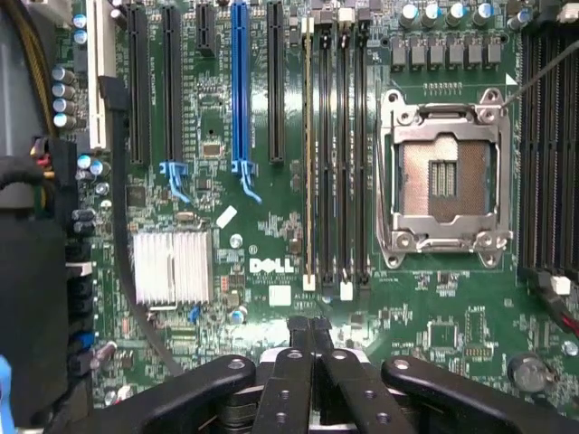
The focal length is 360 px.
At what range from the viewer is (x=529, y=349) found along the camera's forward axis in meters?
0.209

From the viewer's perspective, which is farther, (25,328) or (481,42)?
(481,42)

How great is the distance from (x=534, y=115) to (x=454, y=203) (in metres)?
0.067

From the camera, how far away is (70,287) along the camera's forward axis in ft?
0.702

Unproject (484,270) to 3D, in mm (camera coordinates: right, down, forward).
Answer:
(115, 29, 208)

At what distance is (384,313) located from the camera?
0.697 ft

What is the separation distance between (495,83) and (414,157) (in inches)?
2.46

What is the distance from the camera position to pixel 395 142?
0.202 meters

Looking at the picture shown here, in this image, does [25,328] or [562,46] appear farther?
[562,46]

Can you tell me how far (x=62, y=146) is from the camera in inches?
8.04

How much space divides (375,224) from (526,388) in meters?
0.129

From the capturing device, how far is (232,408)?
0.310 feet

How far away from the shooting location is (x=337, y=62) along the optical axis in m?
0.204

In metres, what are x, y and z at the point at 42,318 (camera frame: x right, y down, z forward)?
(-0.125, 0.049, 0.178)

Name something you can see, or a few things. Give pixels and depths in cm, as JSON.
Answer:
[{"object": "silver heatsink", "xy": [171, 266], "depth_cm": 20.9}]

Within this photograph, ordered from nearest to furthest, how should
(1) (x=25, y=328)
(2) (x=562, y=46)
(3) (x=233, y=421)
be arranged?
(3) (x=233, y=421) < (1) (x=25, y=328) < (2) (x=562, y=46)

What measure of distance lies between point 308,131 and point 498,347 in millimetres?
171

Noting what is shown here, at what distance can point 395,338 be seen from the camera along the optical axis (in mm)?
213
